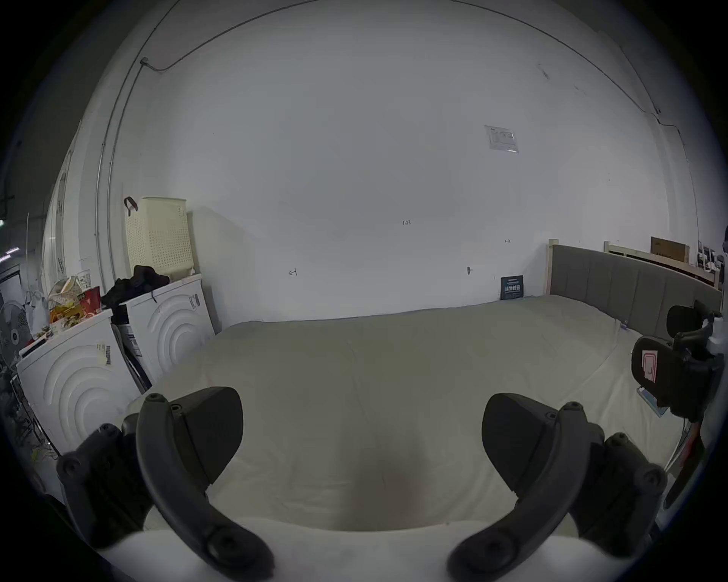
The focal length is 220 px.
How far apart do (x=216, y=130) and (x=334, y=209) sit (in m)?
1.06

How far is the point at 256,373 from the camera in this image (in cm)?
65.5

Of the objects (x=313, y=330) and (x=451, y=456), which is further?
(x=313, y=330)

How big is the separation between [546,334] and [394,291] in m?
0.77

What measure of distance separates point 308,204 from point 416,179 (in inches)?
23.02

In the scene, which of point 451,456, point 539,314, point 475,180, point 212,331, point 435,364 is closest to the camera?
point 451,456

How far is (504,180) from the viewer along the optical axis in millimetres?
961

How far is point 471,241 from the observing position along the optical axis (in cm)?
106.6

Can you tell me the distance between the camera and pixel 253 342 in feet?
2.94

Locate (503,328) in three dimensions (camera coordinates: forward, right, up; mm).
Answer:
(757, 568, -150)

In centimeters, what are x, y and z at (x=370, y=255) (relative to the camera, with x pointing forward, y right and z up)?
(110.9, 3.1, 19.0)

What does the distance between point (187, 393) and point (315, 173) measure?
1.15 metres

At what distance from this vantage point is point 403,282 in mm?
1135

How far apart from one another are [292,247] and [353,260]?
1.122ft

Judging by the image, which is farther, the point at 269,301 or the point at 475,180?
the point at 269,301

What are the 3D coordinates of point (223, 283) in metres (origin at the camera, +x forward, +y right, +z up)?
(1.184, -0.903, 0.054)

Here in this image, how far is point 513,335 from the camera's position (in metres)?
0.69

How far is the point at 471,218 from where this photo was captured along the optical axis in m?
1.04

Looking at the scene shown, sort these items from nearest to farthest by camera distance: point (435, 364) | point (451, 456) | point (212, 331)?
point (451, 456) → point (435, 364) → point (212, 331)

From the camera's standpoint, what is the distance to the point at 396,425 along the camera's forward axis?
16.39 inches

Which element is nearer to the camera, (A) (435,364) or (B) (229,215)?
(A) (435,364)

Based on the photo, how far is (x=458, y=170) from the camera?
97.1cm

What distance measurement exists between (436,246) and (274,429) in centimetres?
106.1
